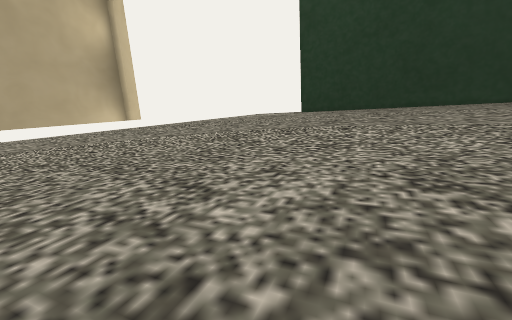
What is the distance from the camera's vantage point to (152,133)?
910 millimetres

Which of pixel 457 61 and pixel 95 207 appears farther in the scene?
pixel 457 61

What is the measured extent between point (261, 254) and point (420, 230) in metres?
0.087

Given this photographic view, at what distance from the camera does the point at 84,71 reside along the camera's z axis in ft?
10.134

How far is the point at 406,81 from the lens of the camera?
2.102m

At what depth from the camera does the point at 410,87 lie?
210.0 cm

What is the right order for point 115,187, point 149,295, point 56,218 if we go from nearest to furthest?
point 149,295, point 56,218, point 115,187

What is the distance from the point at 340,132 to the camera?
0.594 m

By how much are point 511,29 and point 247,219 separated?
2.656 meters

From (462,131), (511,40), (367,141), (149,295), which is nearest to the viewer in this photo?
(149,295)

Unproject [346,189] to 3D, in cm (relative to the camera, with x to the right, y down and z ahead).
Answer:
(7.4, 2.4, 20.1)

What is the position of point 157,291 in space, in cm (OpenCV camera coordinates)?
(-4.0, 5.3, 9.8)

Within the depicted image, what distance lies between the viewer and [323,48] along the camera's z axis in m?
2.318

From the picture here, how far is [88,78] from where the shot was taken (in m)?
3.136

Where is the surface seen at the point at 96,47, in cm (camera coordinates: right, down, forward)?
(-209.9, -148.1, 321.3)

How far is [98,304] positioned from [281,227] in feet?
0.302

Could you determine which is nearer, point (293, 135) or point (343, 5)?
point (293, 135)

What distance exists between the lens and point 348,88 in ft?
7.552

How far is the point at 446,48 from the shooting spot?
76.64 inches

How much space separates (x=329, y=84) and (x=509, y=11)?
4.307 ft

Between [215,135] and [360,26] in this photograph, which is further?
[360,26]

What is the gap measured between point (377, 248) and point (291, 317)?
6.0cm

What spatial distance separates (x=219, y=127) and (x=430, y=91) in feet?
6.450
